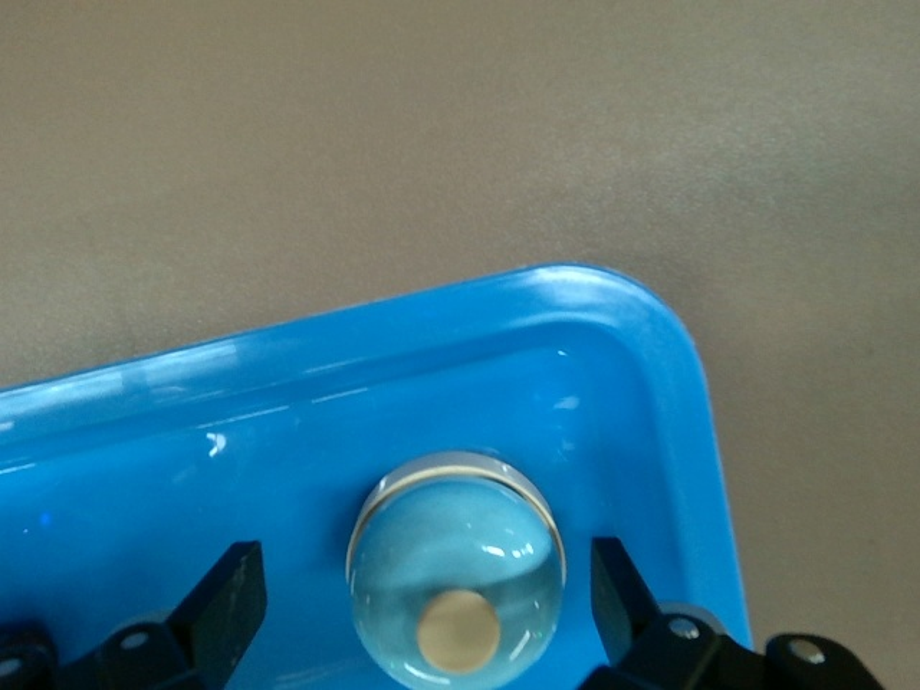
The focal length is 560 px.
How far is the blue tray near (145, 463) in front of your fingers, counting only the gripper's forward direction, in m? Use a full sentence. The fingertips would come level with the blue tray near (145, 463) after a forward move of 0.008 m.
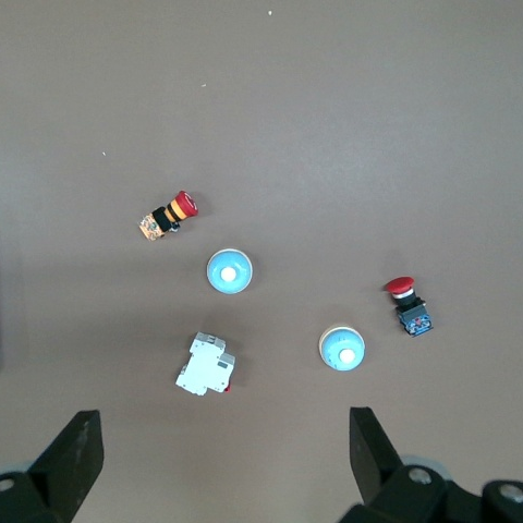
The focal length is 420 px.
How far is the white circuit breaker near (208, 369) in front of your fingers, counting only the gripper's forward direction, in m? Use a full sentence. The fingertips would come level with the white circuit breaker near (208, 369) after a forward move of 0.410 m.
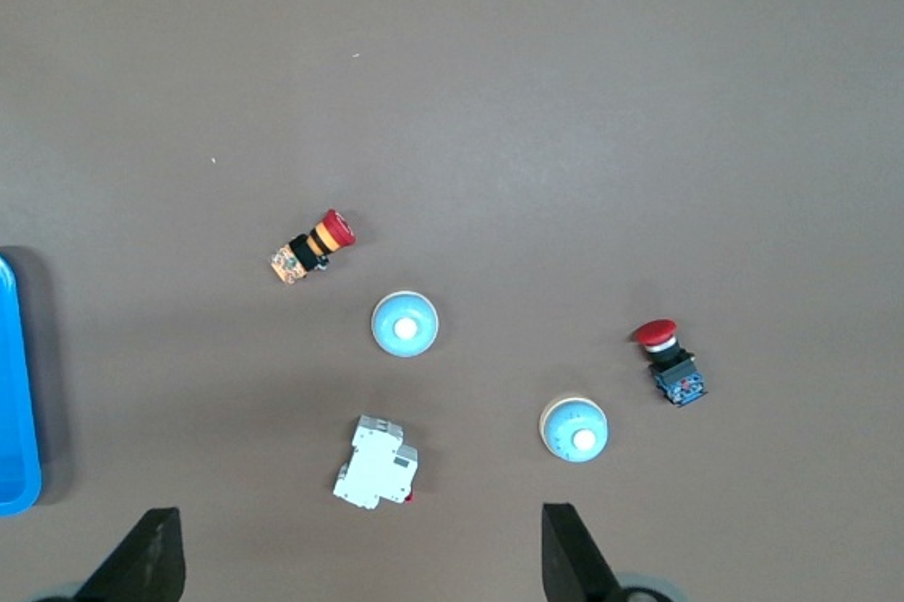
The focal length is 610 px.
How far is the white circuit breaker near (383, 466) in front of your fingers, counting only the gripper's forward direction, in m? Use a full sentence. The fingertips would come level with the white circuit breaker near (383, 466) after a forward move of 0.398 m.
